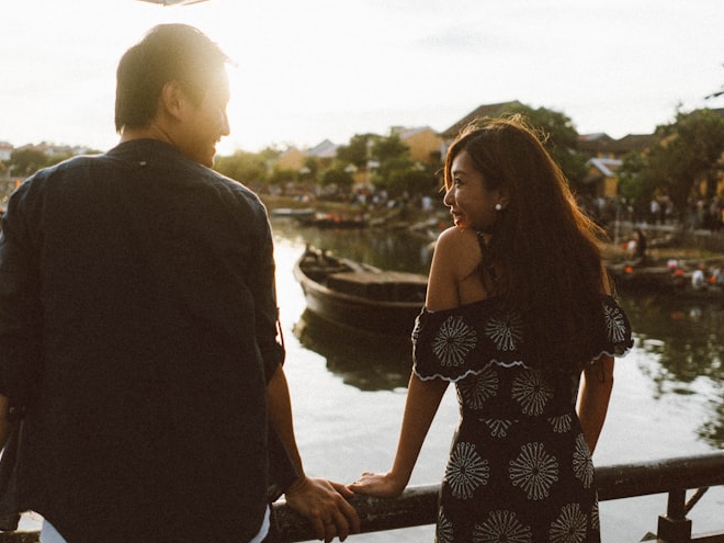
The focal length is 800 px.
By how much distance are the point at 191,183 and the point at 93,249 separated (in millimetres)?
153

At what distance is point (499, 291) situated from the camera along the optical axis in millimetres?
1427

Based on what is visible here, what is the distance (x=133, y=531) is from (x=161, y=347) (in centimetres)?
23

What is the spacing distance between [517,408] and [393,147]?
6110 centimetres

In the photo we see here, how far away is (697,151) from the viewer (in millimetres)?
31513

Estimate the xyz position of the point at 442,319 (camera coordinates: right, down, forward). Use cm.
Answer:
(14, 9, 143)

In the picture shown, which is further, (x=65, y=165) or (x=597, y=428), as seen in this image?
(x=597, y=428)

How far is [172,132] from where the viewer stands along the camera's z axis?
3.60 feet

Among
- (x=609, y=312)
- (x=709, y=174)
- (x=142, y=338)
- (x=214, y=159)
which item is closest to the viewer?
(x=142, y=338)

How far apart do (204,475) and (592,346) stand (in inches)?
30.4

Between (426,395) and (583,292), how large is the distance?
339 millimetres

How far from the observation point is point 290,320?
74.4 ft

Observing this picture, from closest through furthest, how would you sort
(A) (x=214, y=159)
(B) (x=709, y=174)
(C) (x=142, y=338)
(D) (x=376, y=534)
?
(C) (x=142, y=338), (A) (x=214, y=159), (D) (x=376, y=534), (B) (x=709, y=174)

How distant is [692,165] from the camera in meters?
31.9

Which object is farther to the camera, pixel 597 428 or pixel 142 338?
pixel 597 428

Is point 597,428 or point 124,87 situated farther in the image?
point 597,428

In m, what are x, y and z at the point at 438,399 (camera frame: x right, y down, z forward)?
(0.14, 0.23, 1.45)

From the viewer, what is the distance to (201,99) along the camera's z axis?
3.65 feet

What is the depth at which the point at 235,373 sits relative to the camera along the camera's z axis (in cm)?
104

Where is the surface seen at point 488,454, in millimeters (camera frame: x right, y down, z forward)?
(220, 319, 1403)

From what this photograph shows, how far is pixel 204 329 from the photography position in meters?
1.01

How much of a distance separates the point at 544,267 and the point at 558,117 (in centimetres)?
4435

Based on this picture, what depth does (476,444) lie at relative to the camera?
1412mm
